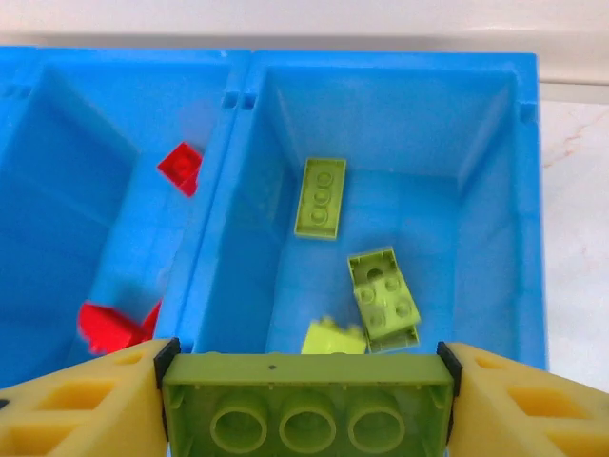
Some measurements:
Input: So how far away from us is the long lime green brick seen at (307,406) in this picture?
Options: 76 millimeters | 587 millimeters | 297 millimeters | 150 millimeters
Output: 76 millimeters
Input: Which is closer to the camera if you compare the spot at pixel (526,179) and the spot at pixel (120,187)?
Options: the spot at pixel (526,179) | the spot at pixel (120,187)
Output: the spot at pixel (526,179)
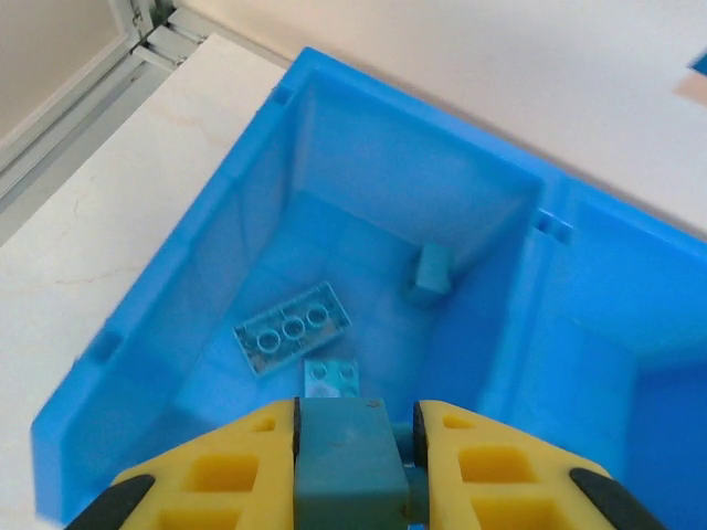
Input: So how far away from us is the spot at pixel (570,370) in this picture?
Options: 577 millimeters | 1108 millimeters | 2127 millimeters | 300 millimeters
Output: 300 millimeters
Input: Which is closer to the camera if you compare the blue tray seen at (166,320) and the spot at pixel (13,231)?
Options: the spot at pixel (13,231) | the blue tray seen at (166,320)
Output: the blue tray seen at (166,320)
